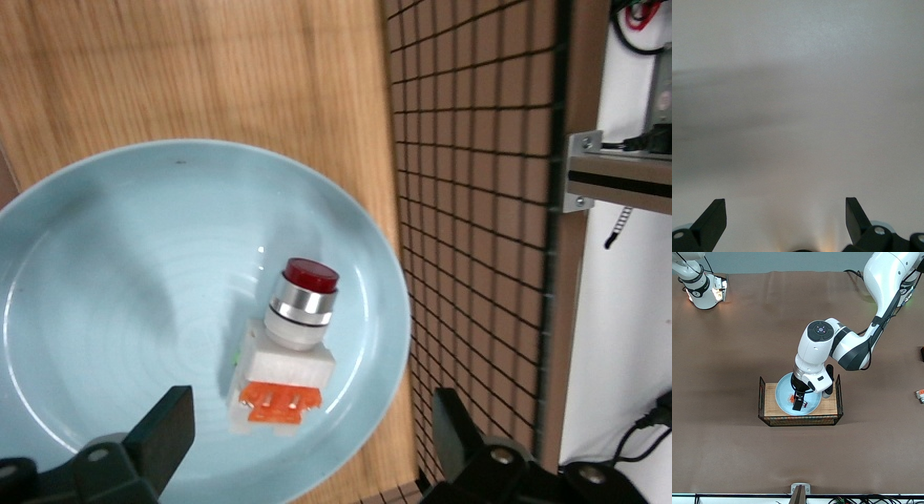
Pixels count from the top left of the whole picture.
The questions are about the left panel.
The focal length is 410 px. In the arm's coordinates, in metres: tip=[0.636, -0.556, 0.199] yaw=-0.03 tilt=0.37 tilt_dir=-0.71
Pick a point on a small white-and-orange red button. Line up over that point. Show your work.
Small white-and-orange red button: pixel (287, 353)
Where the gripper would land: (303, 383)
Offset right in the picture ≈ -0.007 m
Offset up in the picture ≈ 0.017 m
Picture right, in the arm's axes = (cos(yaw), sin(yaw)) = (cos(-0.03), sin(-0.03)) = (1.000, -0.030)
Picture up, in the arm's axes = (-sin(yaw), cos(yaw)) = (0.030, 1.000)
Move = offset right × picture right + offset up × picture up = -0.007 × (1.000, -0.030) + 0.017 × (0.030, 1.000) = (-0.006, 0.017) m
Goal = tip + move = (0.636, -0.556) + (-0.006, 0.017) = (0.630, -0.539) m
Length of the move = √((-0.006)² + 0.017²) = 0.018 m
Lined up before the move (within 0.02 m)? 0.018 < 0.02, so yes
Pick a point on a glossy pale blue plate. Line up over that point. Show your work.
Glossy pale blue plate: pixel (94, 285)
Where the gripper would land: (303, 383)
Offset right in the picture ≈ -0.080 m
Offset up in the picture ≈ 0.049 m
Picture right, in the arm's axes = (cos(yaw), sin(yaw)) = (cos(-0.03), sin(-0.03)) = (1.000, -0.030)
Picture up, in the arm's axes = (-sin(yaw), cos(yaw)) = (0.030, 1.000)
Move = offset right × picture right + offset up × picture up = -0.080 × (1.000, -0.030) + 0.049 × (0.030, 1.000) = (-0.079, 0.051) m
Goal = tip + move = (0.636, -0.556) + (-0.079, 0.051) = (0.557, -0.505) m
Length of the move = √((-0.079)² + 0.051²) = 0.094 m
Lined up before the move (within 0.02 m)? 0.094 ≥ 0.02, so no
